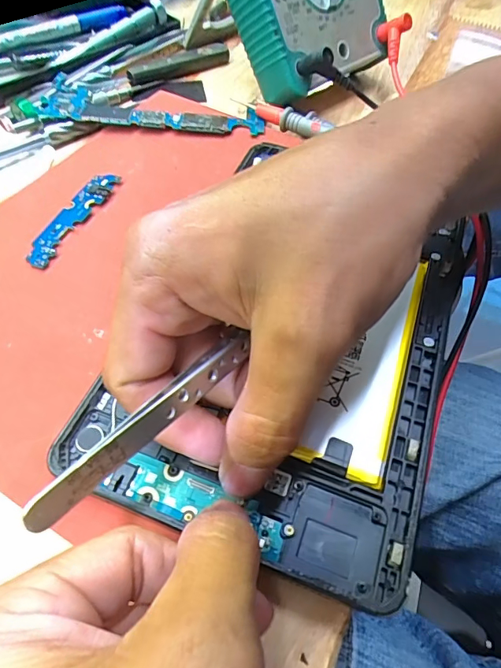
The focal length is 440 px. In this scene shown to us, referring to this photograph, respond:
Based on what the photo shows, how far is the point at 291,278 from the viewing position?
0.385 ft

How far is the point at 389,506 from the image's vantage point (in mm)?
149

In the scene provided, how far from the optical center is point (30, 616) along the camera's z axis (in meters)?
0.09

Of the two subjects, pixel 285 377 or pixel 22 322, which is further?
pixel 22 322

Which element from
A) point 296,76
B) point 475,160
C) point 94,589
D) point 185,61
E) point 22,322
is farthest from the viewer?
point 185,61

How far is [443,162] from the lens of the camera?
0.418 ft

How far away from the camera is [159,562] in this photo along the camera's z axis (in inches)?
4.78

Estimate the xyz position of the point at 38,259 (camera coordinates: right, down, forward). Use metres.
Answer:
(-0.101, -0.035, 0.209)

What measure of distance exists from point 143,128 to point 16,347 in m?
0.16

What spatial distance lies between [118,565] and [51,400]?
7.8 centimetres

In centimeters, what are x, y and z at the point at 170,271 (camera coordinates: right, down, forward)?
(-2.2, -1.7, 11.9)

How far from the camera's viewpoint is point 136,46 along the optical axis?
336mm

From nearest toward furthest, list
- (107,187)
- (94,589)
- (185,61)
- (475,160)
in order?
(94,589) → (475,160) → (107,187) → (185,61)

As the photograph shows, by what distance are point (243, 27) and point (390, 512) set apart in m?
0.28

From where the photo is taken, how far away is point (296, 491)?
151mm

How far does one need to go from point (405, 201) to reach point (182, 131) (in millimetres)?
194

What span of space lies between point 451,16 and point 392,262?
438mm

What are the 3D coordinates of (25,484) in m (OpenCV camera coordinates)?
(-0.077, 0.051, 0.150)

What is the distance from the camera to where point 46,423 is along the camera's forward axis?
0.16 metres

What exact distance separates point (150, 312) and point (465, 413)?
226 millimetres

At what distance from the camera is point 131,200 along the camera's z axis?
0.24 metres

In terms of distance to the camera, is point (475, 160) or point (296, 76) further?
point (296, 76)

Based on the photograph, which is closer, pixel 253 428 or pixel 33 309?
pixel 253 428
